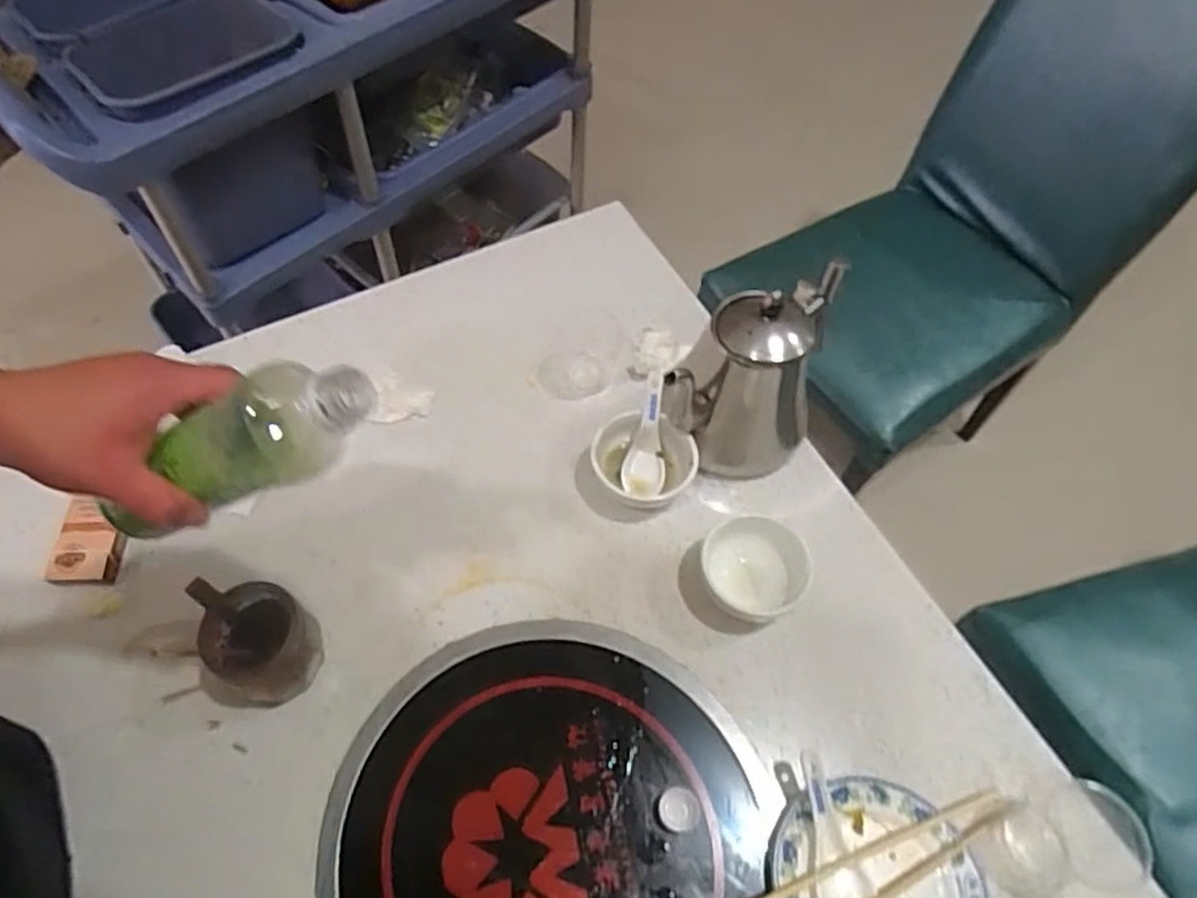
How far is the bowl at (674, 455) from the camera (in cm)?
72.3
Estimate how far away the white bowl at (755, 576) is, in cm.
67.1
